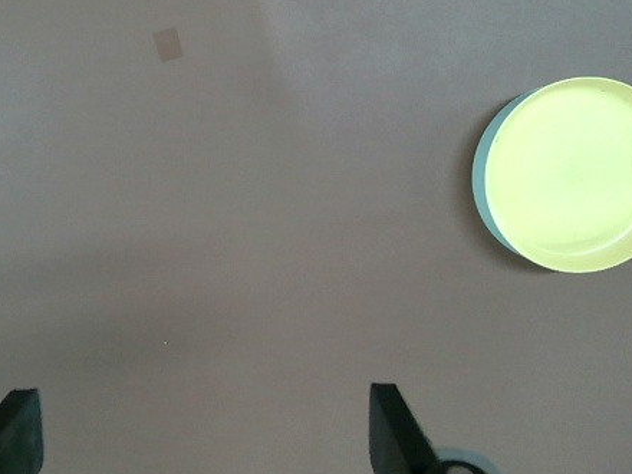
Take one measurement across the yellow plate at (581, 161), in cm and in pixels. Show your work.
Actual size ≈ 18.6 cm
Edges: (574, 79), (586, 270)
Size in the image = √((586 - 574)² + (270 - 79)²) = 191 px
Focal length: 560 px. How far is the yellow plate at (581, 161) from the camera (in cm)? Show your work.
Depth = focal length × actual size / size in the image = 560 × 18.6 / 191 = 54.5 cm
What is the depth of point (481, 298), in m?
0.570
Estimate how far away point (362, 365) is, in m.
0.579
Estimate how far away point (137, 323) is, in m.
0.580
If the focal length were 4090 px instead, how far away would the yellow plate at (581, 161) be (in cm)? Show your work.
Depth = focal length × actual size / size in the image = 4090 × 18.6 / 191 = 398.3 cm
